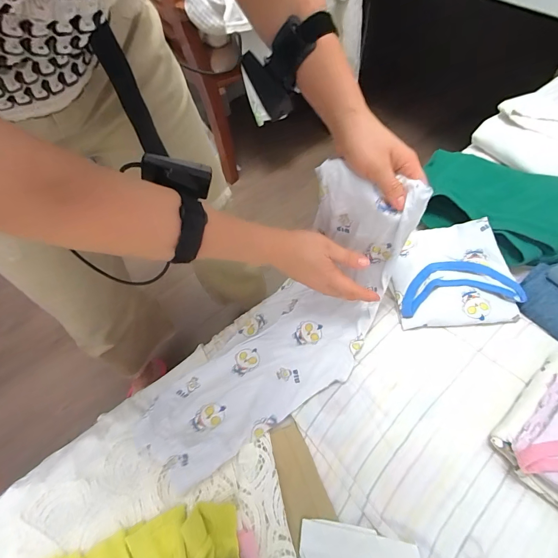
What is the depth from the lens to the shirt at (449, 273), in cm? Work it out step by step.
Edge pixels: (389, 287), (522, 287)
Real size across the line of sight: about 19.3 cm
Size in the image = 522 - 389 = 133 px
Focal length: about 330 px
Depth = focal length * real size / size in the image = 330 * 19.3 / 133 = 47.9 cm
